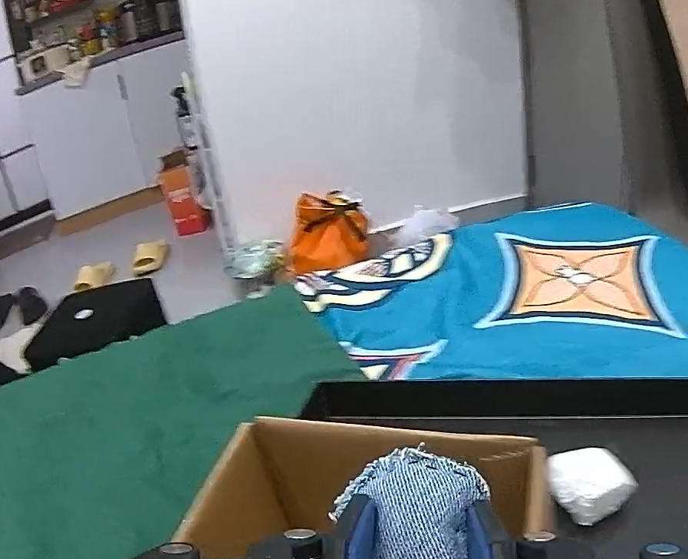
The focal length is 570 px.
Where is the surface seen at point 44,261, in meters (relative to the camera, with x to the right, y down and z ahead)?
(-1.315, -0.123, 2.263)

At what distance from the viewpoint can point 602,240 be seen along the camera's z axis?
0.585m

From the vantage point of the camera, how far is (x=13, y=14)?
2.336 meters

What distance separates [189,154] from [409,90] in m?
0.904

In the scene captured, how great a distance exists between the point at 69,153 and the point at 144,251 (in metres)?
0.903

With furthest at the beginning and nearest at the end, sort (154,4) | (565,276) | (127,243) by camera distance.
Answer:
1. (154,4)
2. (127,243)
3. (565,276)

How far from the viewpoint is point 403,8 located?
1.406m

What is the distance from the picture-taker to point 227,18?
4.322 feet

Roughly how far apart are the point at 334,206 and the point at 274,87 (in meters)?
0.354

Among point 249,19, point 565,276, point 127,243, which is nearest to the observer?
point 565,276

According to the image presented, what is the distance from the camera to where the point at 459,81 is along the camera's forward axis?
1.531 m

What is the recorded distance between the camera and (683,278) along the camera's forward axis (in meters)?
0.492

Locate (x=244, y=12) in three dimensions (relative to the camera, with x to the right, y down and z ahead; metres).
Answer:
(-0.265, -0.675, 1.319)

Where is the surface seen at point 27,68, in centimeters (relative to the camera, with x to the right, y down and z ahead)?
(-144.9, -99.6, 218.7)

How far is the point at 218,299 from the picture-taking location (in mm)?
1593

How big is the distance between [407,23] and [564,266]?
3.621 ft

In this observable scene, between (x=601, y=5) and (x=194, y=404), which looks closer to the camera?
(x=194, y=404)

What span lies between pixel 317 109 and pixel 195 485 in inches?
48.29

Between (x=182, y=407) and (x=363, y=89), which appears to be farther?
(x=363, y=89)

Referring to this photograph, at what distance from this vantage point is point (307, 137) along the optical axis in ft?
4.882

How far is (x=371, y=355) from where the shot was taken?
0.493m

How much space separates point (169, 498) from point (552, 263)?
0.428 metres

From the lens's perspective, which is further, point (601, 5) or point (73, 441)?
point (601, 5)
